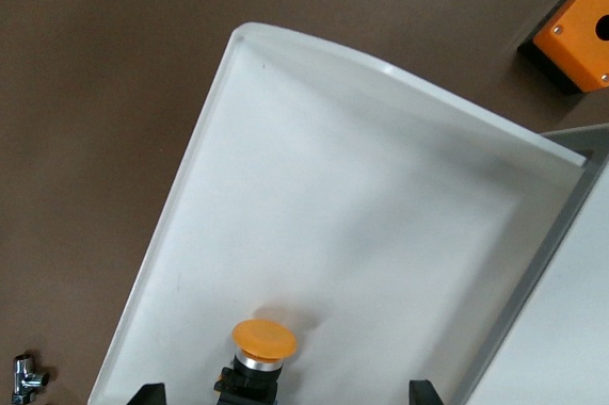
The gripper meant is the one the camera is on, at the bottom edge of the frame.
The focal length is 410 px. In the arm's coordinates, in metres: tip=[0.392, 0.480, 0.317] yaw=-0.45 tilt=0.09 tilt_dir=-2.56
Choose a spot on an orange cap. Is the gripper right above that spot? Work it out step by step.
Orange cap: pixel (261, 338)
Where the gripper would land: (303, 302)
Gap right in the image ~ -0.023 m
Gap up in the image ~ -0.012 m
Image right, in the arm's axes = (cos(yaw), sin(yaw)) = (cos(-0.45), sin(-0.45)) = (0.900, -0.435)
Image up, in the arm's axes = (-sin(yaw), cos(yaw)) = (0.435, 0.900)
Move = gap right * image right + gap up * image up = -0.023 * (0.900, -0.435) + (-0.012) * (0.435, 0.900) = (-0.026, -0.001) m
Goal = tip + move = (0.392, 0.480) + (-0.026, -0.001) = (0.366, 0.479) m
Distance to move = sqrt((-0.026)**2 + (-0.001)**2) = 0.026 m
Lined up (within 0.02 m)? 0.026 >= 0.02, so no
